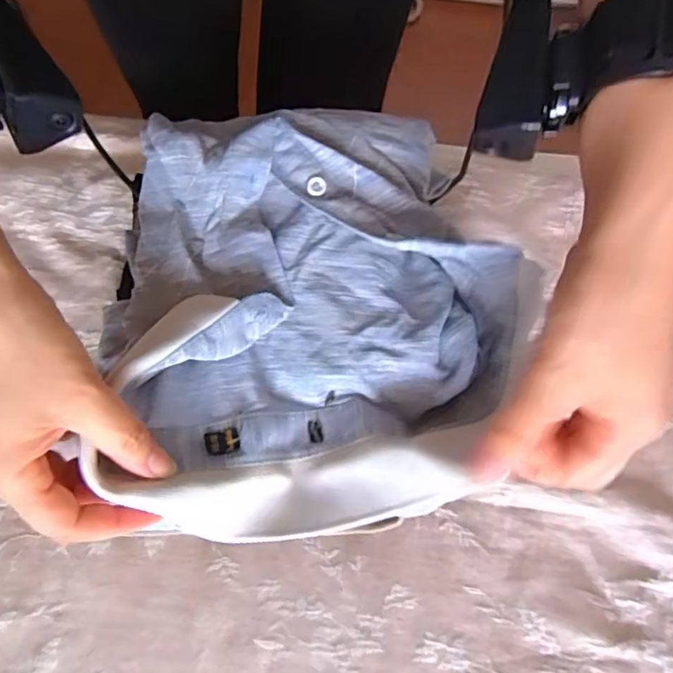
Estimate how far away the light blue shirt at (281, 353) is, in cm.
30.2
